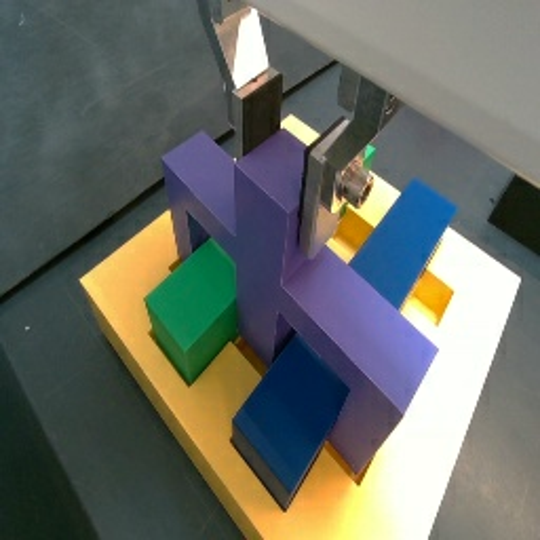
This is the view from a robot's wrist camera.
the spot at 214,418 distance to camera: 18.3 centimetres.
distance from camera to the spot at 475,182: 39.6 centimetres.
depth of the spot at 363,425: 15.0 centimetres.
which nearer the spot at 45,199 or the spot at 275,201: The spot at 275,201.
